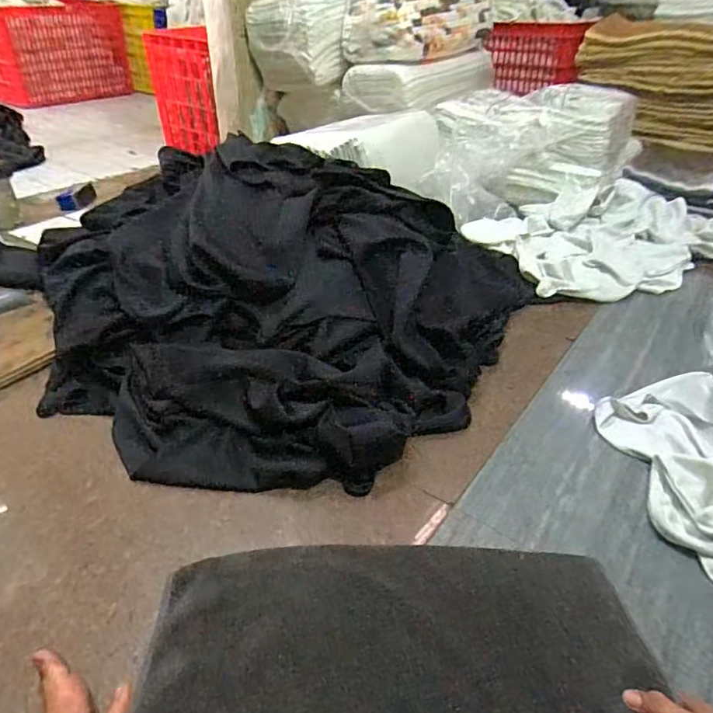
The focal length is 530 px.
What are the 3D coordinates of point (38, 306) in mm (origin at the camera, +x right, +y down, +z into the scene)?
(-806, -124, 1376)

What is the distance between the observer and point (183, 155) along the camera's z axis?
1369 millimetres

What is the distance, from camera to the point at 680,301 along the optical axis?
4.879 feet

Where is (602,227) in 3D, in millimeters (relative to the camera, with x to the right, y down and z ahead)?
(809, -420, 1762)

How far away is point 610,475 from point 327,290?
0.633m

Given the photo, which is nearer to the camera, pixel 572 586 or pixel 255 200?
pixel 572 586

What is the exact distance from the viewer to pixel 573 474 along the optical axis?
2.946 feet

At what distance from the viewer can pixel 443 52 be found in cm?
228.9

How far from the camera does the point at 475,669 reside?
51.7cm

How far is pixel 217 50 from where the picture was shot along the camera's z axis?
2.456 meters

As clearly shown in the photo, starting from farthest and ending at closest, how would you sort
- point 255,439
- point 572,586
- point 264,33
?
point 264,33 > point 255,439 > point 572,586

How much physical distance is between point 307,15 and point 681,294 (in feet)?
5.796

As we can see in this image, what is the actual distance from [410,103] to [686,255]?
122.2 centimetres

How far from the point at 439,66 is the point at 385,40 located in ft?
0.829

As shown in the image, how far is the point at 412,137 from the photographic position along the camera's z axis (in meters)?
2.181

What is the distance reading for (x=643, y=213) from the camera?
6.024 feet

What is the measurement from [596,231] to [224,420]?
140.0 cm

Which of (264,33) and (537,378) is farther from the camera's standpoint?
(264,33)

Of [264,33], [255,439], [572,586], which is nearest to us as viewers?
[572,586]

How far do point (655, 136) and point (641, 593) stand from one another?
82.34 inches

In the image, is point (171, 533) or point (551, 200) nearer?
point (171, 533)

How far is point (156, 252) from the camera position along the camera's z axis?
1.181 m

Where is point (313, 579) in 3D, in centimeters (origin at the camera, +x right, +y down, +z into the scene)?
(-4.6, 24.1, 56.3)
